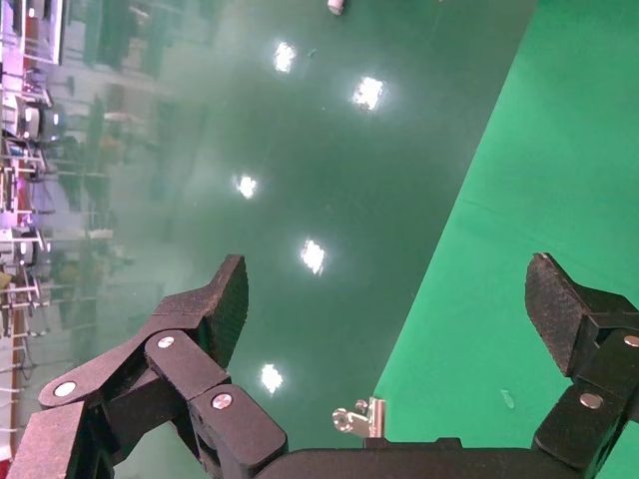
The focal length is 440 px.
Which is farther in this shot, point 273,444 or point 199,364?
point 199,364

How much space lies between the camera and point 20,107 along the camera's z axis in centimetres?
324.2

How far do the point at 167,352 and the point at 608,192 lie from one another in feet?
0.940

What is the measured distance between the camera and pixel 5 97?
319.1cm

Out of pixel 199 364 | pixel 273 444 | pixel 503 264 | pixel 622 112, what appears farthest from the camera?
pixel 503 264

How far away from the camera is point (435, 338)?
385 mm

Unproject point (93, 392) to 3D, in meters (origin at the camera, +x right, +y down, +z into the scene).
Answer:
(-0.048, 0.033, 0.096)

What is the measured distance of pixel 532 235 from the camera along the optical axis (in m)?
0.311

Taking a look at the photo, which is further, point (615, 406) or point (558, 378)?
point (558, 378)

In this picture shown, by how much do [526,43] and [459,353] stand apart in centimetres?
25.4

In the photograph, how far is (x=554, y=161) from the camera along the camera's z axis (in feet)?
0.972

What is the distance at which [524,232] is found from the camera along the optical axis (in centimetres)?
31.6

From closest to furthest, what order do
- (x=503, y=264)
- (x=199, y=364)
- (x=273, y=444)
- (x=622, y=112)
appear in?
(x=273, y=444)
(x=199, y=364)
(x=622, y=112)
(x=503, y=264)

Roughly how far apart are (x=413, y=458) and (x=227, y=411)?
3.7cm

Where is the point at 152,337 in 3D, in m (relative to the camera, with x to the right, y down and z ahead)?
(-0.041, 0.024, 0.111)

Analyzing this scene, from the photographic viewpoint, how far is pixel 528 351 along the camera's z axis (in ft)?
1.046

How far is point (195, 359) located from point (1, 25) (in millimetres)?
3821

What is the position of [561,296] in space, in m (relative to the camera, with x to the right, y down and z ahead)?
(0.073, 0.017, 0.124)

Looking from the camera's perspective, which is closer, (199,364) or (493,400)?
(199,364)

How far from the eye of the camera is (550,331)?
5.15 inches

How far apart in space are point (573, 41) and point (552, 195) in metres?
0.106

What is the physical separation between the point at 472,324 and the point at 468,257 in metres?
0.057

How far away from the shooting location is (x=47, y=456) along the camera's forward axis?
8.0 cm
